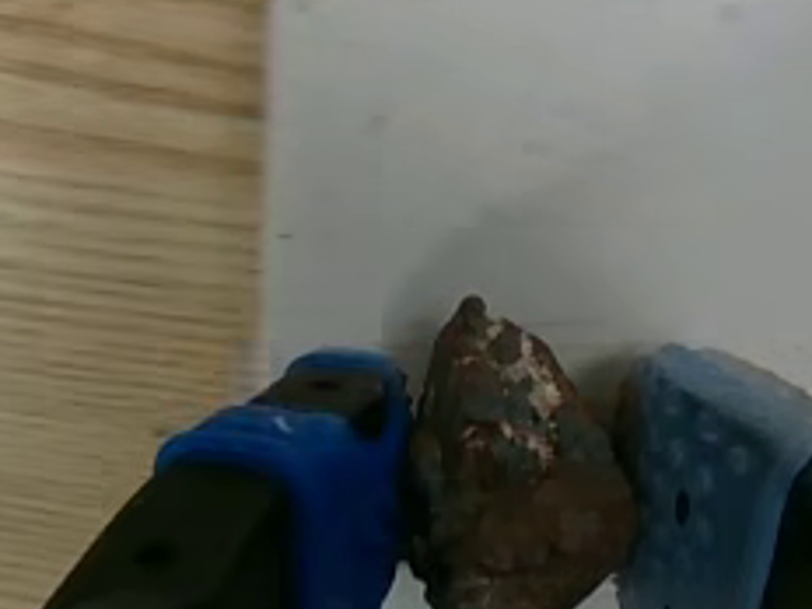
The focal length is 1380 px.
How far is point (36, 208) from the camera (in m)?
0.128
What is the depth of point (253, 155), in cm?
12.3
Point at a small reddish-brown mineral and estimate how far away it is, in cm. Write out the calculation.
Location: (526, 516)
Opposite edges: (411, 476), (621, 476)
Apparent size = 621 − 411 = 210 px
Physical size ≈ 2.0 cm
Depth = focal length × physical size ÷ apparent size = 1380 × 2.0 ÷ 210 = 13.1 cm
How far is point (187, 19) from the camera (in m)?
0.118
